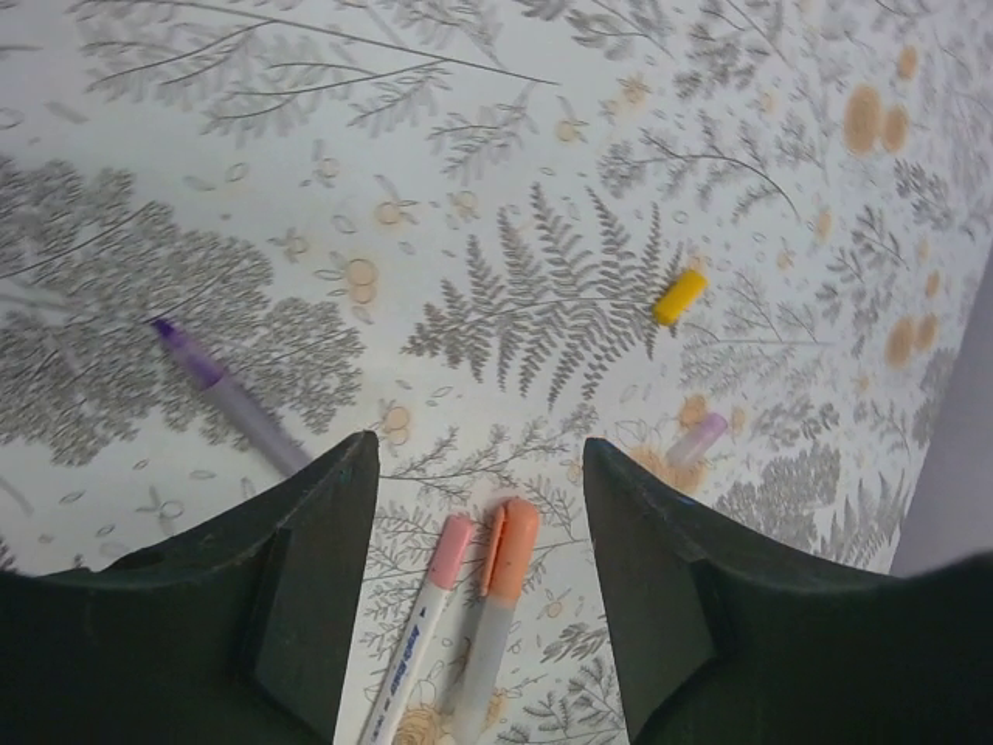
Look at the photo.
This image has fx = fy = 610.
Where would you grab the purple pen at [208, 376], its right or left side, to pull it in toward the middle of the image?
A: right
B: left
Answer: A
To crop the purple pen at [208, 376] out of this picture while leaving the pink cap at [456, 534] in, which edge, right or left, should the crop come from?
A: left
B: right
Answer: A
